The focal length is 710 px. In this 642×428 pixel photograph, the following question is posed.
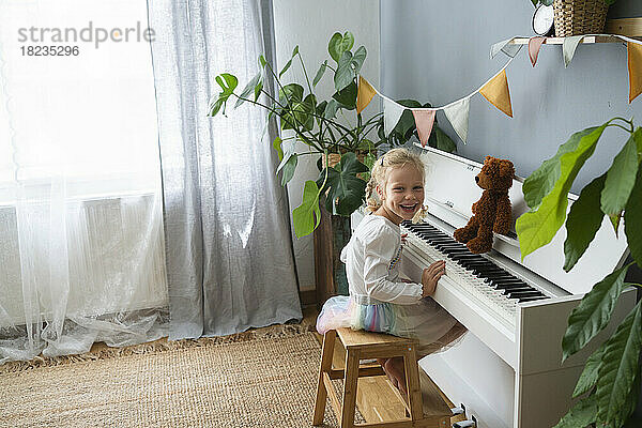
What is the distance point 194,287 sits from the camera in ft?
11.2

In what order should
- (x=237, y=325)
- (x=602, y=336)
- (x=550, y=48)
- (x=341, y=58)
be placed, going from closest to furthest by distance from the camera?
(x=602, y=336), (x=550, y=48), (x=341, y=58), (x=237, y=325)

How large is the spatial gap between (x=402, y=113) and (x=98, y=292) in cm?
167

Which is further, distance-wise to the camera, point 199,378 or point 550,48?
point 199,378

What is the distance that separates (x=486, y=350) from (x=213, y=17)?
186 cm

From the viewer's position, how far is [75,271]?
11.0 ft

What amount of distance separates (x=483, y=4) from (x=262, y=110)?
1.19m

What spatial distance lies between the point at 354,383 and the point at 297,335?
1.17 meters

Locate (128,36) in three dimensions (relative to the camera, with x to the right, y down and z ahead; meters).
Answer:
(-0.86, -0.80, 3.20)

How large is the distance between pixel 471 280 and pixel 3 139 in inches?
86.1

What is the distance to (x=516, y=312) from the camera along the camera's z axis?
5.74ft

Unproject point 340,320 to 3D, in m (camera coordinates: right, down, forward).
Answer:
(0.06, 0.35, 2.33)

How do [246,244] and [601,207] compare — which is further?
[246,244]

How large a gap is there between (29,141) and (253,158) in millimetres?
996

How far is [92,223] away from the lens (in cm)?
333

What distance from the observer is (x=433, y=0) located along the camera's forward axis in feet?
9.70

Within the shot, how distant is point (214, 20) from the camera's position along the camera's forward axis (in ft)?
10.5

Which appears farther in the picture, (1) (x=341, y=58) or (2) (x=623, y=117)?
(1) (x=341, y=58)

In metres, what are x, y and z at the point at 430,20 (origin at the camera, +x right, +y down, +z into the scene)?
(0.46, -0.81, 3.00)

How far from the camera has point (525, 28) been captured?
7.57 feet

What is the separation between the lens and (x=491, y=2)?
2.51 metres

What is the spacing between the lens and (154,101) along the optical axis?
3285mm

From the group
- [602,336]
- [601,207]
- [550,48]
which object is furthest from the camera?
[550,48]
